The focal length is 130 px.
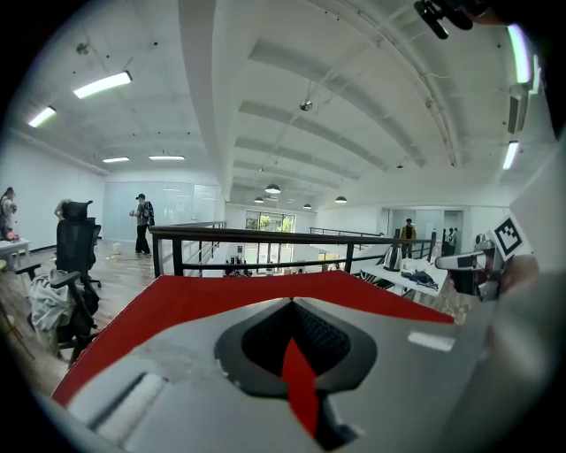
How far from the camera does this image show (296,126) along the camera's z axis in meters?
2.951

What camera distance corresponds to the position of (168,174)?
398.6 centimetres

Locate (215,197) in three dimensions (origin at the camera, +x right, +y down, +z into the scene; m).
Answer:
(-2.866, -1.379, 4.848)

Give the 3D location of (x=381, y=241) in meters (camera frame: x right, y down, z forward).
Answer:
(1.161, 0.117, 1.464)

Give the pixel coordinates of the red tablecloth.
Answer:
[302, 383]

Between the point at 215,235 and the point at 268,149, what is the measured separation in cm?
448.5

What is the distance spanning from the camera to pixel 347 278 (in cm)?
85.1

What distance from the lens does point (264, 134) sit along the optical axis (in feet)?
11.439

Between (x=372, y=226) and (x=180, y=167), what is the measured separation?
8344mm

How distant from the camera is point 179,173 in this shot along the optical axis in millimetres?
4156

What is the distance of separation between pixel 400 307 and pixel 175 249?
1273 mm

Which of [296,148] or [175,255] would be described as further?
[296,148]

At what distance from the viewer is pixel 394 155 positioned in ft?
11.429

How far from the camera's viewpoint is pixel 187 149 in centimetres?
370.7

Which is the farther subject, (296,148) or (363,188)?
(363,188)

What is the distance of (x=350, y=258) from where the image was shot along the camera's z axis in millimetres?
1258

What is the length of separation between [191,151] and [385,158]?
277.38 inches

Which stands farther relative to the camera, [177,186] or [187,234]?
[177,186]
